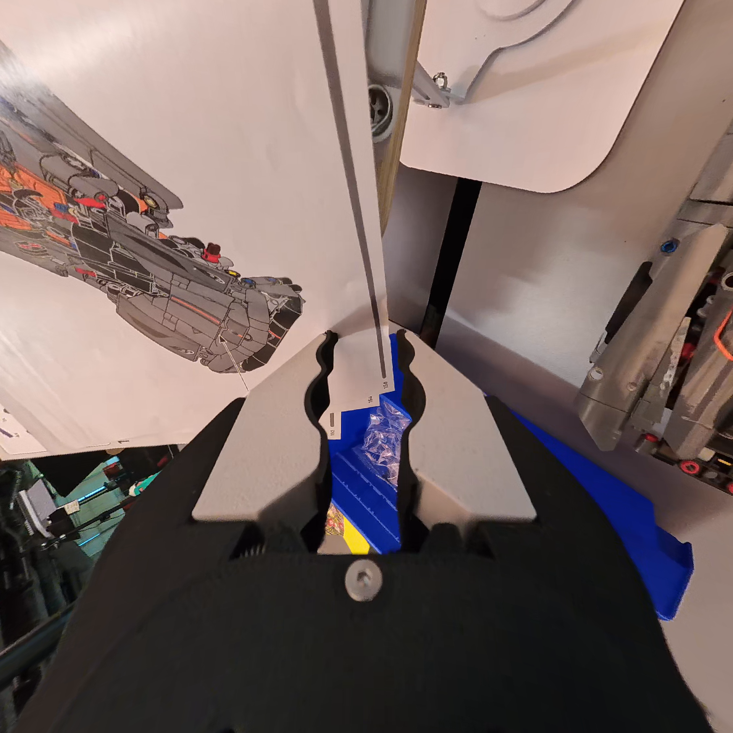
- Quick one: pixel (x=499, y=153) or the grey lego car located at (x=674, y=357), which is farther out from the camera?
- pixel (x=499, y=153)
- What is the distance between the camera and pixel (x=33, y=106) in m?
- 0.078 metres
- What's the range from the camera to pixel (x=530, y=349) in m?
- 0.258 metres
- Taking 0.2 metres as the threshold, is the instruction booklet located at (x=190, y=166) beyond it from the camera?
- no
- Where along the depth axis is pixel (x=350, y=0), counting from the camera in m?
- 0.072 metres
